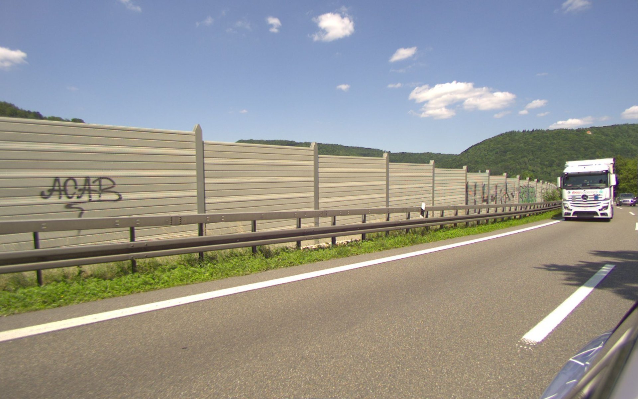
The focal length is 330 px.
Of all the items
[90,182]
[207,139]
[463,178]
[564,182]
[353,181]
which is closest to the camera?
[90,182]

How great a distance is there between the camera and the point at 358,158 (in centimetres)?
1252

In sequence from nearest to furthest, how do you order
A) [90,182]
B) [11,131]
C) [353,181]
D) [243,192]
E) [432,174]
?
[11,131], [90,182], [243,192], [353,181], [432,174]

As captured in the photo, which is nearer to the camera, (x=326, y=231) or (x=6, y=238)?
(x=6, y=238)

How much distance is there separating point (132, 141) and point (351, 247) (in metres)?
5.99

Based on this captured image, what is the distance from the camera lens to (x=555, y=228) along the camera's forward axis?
15.5m

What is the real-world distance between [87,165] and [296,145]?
18.5ft

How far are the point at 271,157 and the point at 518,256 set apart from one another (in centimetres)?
712

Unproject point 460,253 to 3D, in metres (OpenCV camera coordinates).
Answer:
(3.93, 1.50, 8.93)

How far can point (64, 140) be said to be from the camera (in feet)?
21.8

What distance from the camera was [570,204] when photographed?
21573mm

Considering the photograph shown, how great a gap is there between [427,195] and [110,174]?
43.9 feet

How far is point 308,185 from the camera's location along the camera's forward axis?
10.9m

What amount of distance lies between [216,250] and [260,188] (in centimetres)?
260

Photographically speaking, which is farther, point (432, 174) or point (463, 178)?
point (463, 178)

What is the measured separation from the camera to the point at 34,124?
6324 millimetres

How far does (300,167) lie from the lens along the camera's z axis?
35.0 ft

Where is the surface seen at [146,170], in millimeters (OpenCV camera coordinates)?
(-3912, -568, 7672)

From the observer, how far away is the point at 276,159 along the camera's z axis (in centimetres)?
1004

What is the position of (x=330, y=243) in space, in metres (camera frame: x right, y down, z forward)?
(0.46, 1.38, 9.92)

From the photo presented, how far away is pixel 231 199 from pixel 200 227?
1155 millimetres

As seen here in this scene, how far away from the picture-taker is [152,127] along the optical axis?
7.69 meters

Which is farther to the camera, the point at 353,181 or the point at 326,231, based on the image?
the point at 353,181
